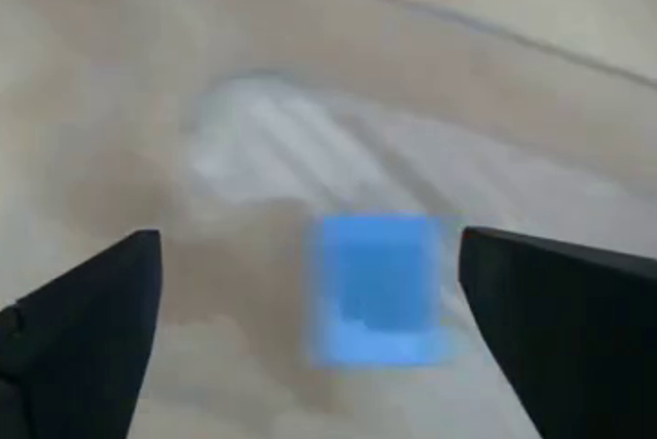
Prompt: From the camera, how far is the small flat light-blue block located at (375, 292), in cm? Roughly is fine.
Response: The small flat light-blue block located at (375, 292) sits about 23 centimetres away.

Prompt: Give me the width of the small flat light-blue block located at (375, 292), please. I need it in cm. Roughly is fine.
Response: About 5 centimetres.

